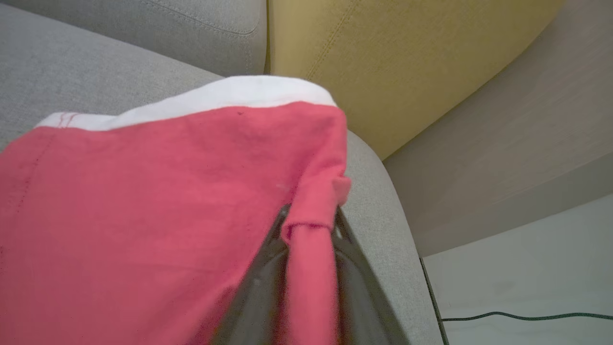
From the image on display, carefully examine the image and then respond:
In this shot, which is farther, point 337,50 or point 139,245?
point 337,50

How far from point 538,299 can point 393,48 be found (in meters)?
0.598

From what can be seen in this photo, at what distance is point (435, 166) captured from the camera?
475 mm

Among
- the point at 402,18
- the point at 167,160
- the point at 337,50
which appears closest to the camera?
the point at 167,160

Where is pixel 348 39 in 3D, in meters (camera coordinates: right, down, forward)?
(0.055, -0.202, 0.310)

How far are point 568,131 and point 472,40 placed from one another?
0.606ft

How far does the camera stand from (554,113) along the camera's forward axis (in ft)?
1.064

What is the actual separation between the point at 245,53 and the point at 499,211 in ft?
1.661

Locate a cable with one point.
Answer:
[496,313]

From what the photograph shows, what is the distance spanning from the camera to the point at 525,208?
1.325 ft

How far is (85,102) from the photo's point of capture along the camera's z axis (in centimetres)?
15.4

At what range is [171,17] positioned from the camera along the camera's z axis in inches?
12.32

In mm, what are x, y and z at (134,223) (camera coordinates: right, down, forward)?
(-95, 17, 129)

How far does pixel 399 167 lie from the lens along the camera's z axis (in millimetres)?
547

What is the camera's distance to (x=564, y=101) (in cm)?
31.6

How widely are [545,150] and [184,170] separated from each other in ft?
1.528

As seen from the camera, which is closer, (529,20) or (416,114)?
(529,20)

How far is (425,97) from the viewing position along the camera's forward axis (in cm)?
38.9
